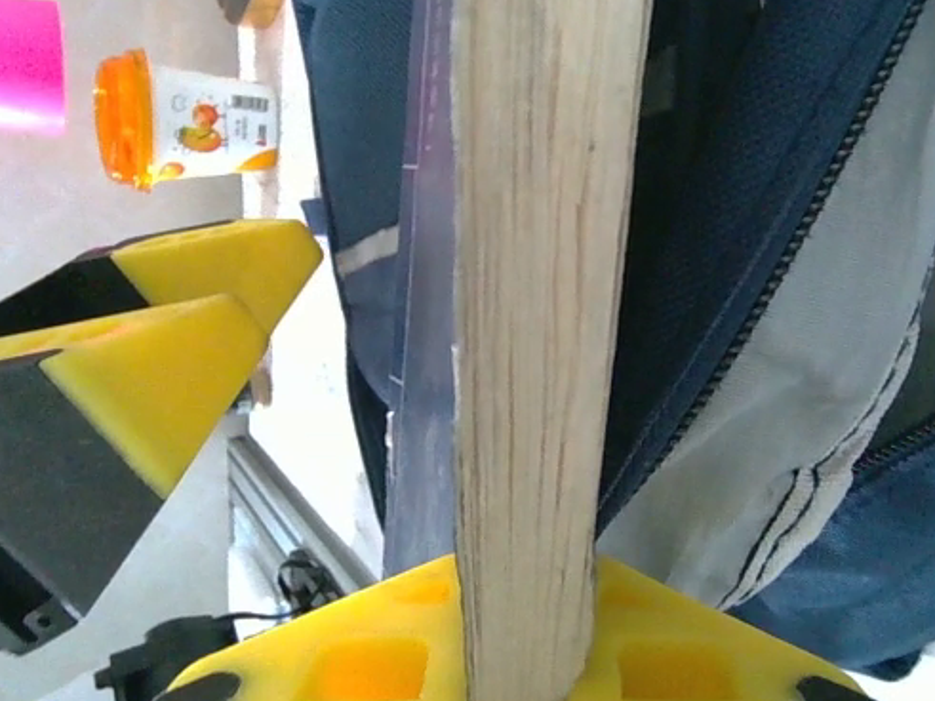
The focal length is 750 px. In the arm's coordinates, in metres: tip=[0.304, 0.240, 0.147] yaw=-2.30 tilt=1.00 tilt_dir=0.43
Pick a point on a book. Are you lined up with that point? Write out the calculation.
Book: pixel (547, 227)
Going straight down, the gripper lands at: (771, 517)
Offset right in the image ≈ 0.031 m (as if seen from straight overhead; perspective puts the point's pixel left of the landing spot)
Offset up in the image ≈ 0.045 m
Image right, in the arm's axes = (cos(yaw), sin(yaw)) = (cos(-2.30), sin(-2.30)) = (-0.666, -0.746)
Image up, in the arm's axes = (-sin(yaw), cos(yaw)) = (0.746, -0.666)
Move = offset right × image right + offset up × image up = 0.031 × (-0.666, -0.746) + 0.045 × (0.746, -0.666) = (0.013, -0.053) m
Target = tip + move = (0.304, 0.240) + (0.013, -0.053) = (0.317, 0.187) m
Distance to move = √(0.013² + (-0.053)²) = 0.055 m
Lined up (within 0.02 m)? 0.055 ≥ 0.02, so no
